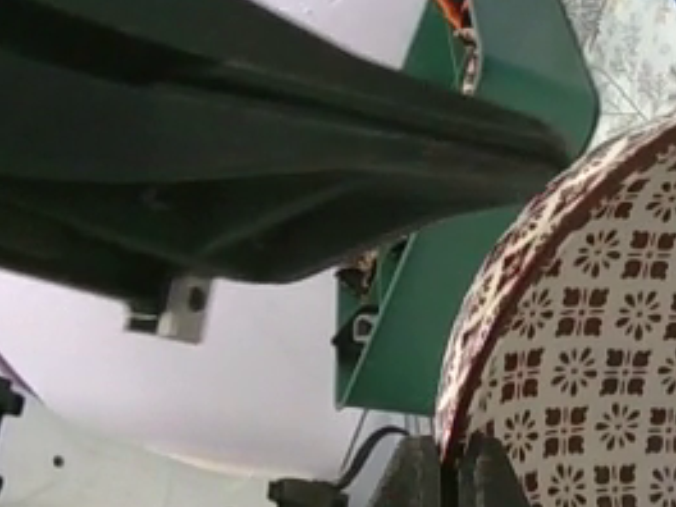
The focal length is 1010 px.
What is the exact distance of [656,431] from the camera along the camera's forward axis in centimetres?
19.1

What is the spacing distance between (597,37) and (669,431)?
49.9 centimetres

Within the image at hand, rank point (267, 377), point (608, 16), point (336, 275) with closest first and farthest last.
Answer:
point (608, 16), point (336, 275), point (267, 377)

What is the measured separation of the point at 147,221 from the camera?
0.209 meters

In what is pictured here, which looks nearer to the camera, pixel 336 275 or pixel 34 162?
pixel 34 162

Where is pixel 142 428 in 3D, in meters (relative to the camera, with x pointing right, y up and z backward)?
(-0.200, -0.182, -1.060)

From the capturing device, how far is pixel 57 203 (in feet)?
0.648

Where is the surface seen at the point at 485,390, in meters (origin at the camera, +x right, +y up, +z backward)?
(0.026, -0.024, -0.173)

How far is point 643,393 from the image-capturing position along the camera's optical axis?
0.624 feet

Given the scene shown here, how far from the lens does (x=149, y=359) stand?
101.1 cm

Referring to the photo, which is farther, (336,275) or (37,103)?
(336,275)

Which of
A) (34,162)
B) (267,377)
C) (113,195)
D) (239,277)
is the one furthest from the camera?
(267,377)

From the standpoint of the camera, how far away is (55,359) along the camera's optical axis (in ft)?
3.305

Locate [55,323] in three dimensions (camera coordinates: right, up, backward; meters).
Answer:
(-0.264, -0.068, -0.984)

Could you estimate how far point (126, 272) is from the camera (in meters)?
0.225

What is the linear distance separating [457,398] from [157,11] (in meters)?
0.094

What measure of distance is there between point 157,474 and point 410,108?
0.478m

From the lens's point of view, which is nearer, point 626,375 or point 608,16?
point 626,375

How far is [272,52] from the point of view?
186 mm

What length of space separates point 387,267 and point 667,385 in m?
0.599

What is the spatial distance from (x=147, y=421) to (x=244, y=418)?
98 millimetres

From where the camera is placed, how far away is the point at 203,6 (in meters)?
0.187
